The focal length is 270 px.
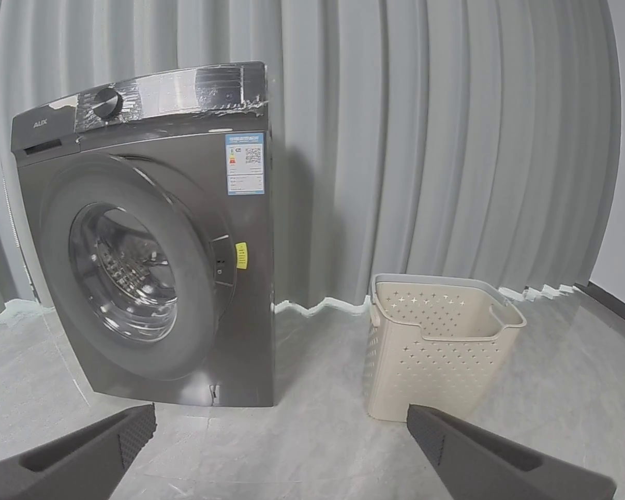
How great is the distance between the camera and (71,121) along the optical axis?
38.3 cm

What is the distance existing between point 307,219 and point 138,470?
1.022 metres

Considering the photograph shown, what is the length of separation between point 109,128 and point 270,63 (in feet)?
2.354

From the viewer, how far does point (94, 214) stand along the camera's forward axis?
45.1 cm

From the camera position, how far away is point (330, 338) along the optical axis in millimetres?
1056

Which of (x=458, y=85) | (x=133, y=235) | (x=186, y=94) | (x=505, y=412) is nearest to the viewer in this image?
(x=186, y=94)

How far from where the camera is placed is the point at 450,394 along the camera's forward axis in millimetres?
627

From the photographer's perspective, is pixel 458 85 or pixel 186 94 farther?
pixel 458 85

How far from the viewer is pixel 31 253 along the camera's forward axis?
3.035ft

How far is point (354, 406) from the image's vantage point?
0.733 meters

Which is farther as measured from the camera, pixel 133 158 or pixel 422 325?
pixel 422 325

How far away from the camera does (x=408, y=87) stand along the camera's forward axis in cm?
98.0

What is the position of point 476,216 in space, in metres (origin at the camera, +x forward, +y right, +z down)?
(1.219, 0.797, -0.170)

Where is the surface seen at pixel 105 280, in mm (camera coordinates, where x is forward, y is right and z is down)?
(526, -491, 67)

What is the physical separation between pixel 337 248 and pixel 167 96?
0.924 m

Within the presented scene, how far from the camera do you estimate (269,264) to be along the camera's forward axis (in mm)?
551

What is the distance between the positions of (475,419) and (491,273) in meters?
0.913

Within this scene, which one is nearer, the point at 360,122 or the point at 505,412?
the point at 505,412

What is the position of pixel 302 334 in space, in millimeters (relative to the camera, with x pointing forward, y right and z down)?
(1071, -35, 346)

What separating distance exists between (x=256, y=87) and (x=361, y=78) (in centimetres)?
71.3

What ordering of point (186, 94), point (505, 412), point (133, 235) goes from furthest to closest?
point (505, 412), point (133, 235), point (186, 94)

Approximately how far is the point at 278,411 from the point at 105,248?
2.112ft

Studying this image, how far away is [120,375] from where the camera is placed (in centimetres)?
60.3
